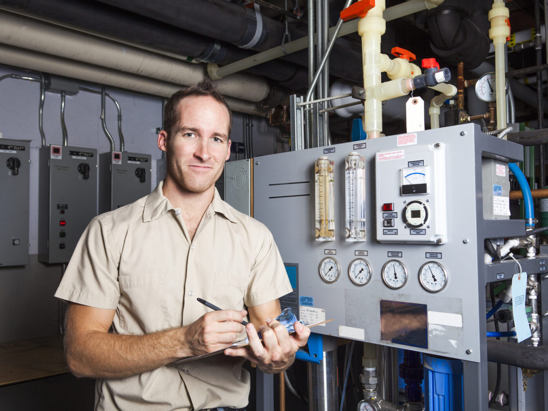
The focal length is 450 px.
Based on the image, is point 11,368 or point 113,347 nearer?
point 113,347

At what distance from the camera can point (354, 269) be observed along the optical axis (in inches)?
65.5

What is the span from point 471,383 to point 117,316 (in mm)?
1067

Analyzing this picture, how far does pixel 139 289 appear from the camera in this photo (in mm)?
1304

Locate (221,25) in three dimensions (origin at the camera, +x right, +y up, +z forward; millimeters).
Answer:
(-301, 1040, 2625)

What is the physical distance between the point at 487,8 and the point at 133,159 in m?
2.92

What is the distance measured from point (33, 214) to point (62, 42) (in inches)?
57.1

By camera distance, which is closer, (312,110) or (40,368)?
(312,110)

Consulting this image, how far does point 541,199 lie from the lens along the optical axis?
2761 mm

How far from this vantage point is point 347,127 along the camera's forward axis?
18.9 ft

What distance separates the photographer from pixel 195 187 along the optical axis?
1.41 m

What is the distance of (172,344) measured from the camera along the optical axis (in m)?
1.15

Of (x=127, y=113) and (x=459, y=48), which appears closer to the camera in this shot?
(x=459, y=48)

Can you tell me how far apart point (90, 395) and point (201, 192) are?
2.30 m

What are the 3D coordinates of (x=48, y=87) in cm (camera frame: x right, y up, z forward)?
(-180, 94, 366)

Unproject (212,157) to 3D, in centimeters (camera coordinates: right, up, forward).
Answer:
(-19, 15, 141)

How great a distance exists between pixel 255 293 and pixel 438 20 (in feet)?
6.44

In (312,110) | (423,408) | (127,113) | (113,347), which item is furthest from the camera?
(127,113)

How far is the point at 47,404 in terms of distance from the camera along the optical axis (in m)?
2.84

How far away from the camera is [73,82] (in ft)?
12.3

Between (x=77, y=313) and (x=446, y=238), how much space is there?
1.10 metres

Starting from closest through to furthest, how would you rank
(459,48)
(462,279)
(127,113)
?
(462,279) < (459,48) < (127,113)

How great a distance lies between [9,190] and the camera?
337cm
